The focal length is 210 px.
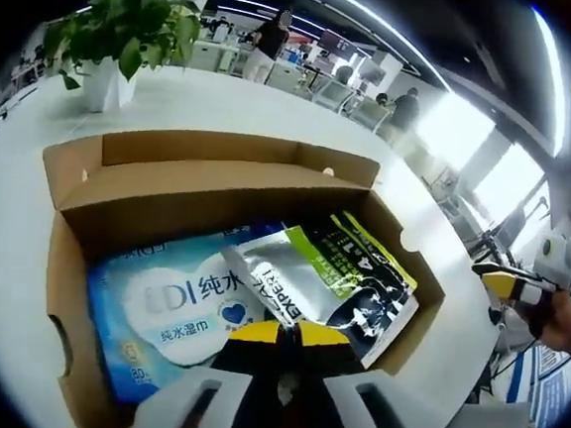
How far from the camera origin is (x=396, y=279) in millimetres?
171

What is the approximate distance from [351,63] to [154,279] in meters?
3.698

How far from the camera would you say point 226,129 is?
1.239ft

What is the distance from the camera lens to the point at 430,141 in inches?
146.71

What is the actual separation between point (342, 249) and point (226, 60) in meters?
3.242

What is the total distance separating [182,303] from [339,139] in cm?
64.7

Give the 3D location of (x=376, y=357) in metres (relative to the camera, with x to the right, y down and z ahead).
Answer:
(0.065, 0.103, 0.114)

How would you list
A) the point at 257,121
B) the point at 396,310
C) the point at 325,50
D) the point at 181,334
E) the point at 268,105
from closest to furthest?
the point at 181,334 → the point at 396,310 → the point at 257,121 → the point at 268,105 → the point at 325,50

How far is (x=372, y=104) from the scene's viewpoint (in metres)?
2.532

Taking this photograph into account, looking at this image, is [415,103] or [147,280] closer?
[147,280]

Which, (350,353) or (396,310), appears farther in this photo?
(396,310)

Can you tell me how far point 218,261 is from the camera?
14.5cm

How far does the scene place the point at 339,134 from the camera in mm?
678

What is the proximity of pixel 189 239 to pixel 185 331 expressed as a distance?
0.068 metres

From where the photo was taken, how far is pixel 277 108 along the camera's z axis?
597 mm

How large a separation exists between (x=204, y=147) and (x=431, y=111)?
18.074 ft

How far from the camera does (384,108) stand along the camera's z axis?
2.476 m

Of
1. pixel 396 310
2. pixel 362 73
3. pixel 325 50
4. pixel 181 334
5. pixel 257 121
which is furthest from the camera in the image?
pixel 362 73

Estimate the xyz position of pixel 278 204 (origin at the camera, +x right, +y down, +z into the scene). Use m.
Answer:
(-0.006, -0.008, 0.171)

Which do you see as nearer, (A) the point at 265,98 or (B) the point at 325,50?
(A) the point at 265,98

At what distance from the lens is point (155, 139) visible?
0.682 ft

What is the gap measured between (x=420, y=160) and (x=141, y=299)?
4.852m

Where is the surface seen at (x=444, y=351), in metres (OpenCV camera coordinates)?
(0.264, 0.224, 0.212)
